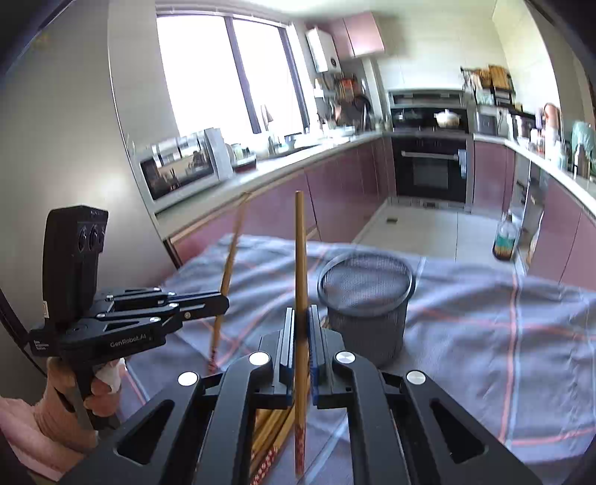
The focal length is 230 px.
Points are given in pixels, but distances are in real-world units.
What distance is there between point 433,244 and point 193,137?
5.605ft

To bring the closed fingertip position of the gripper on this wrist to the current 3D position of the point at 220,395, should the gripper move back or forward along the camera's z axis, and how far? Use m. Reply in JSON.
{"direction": "back", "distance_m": 0.071}

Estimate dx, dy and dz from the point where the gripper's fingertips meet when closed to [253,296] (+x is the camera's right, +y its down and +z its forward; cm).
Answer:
(-7.4, 2.4, 22.8)

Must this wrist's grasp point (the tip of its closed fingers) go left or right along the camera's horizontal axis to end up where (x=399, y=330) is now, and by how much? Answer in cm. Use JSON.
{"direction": "right", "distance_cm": 9.0}

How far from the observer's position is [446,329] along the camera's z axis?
8.84 inches

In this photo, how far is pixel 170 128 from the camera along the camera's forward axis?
97.8 cm

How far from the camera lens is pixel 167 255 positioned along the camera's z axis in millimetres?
535

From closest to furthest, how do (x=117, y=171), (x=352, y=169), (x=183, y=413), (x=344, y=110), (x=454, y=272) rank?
(x=183, y=413)
(x=454, y=272)
(x=117, y=171)
(x=352, y=169)
(x=344, y=110)

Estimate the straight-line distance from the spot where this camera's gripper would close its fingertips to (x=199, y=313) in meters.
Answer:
0.089

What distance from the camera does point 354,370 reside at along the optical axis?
7.1cm

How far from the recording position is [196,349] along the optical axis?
28.5 centimetres

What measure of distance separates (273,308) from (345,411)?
0.590 ft

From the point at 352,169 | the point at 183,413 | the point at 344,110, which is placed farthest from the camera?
the point at 344,110

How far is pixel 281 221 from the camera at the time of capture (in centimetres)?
99.8

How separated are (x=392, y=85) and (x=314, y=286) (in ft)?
9.137

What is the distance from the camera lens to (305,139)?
178.3 centimetres

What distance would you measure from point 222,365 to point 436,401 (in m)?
0.266

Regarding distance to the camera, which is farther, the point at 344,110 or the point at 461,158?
the point at 344,110

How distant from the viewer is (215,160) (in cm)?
82.4

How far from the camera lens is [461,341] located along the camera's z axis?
0.204 m

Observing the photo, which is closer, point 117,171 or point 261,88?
point 117,171

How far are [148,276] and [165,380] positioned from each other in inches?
13.59

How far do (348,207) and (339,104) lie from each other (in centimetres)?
144.9

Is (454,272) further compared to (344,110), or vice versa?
(344,110)

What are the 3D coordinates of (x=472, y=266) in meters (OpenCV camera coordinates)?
(0.266, 0.012, 0.280)

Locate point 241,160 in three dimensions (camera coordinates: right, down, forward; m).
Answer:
(-0.295, -0.498, 1.071)

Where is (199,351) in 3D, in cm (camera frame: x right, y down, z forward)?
(-14.1, 13.1, 28.1)
